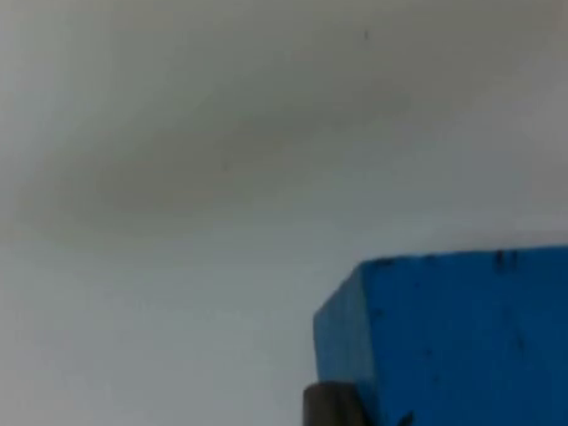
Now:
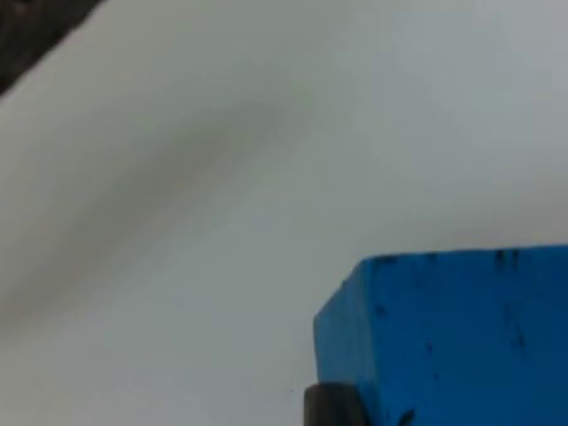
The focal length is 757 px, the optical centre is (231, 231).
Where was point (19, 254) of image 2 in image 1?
[187, 68]
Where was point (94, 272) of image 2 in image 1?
[338, 163]
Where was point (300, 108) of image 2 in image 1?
out of view
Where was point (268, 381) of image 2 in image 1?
out of view
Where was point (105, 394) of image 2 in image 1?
out of view
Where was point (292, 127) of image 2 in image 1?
out of view
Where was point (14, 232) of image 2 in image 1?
[192, 15]
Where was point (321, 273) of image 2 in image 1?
out of view
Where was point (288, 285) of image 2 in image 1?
out of view
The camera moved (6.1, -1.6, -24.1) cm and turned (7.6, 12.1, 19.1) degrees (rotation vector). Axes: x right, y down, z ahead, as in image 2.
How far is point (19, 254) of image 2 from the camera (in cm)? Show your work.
Match in image 1: (187, 68)
Lens distortion: small
Without the rotation = (187, 68) rotated by (-7.6, -12.1, -19.1) degrees = (-9, 215)
Parallax in y = 215 - 254 = -39 px
Pixels from centre = 215 - 231 = -16 px
Depth = (focal length * move down - pixels from centre * move ahead) / parallax = (757 * (-1.6) - (-16) * (-24.1)) / (-39) = (-1211.2 - 385.6) / (-39) = -1596.8 / (-39) = 40.9 cm
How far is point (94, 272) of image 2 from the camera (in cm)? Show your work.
Match in image 1: (338, 163)
Lens distortion: small
Without the rotation = (338, 163) rotated by (-7.6, -12.1, -19.1) degrees = (169, 258)
Parallax in x = 169 - 94 = 75 px
Pixels from centre = 169 - 231 = -62 px
Depth = (focal length * move right - pixels from centre * move ahead) / parallax = (757 * 6.1 - (-62) * (-24.1)) / 75 = (4617.7 - 1494.2) / 75 = 3123.5 / 75 = 41.6 cm
